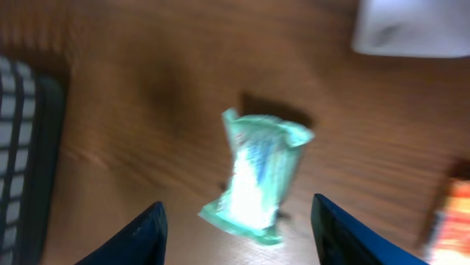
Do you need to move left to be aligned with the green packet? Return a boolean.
false
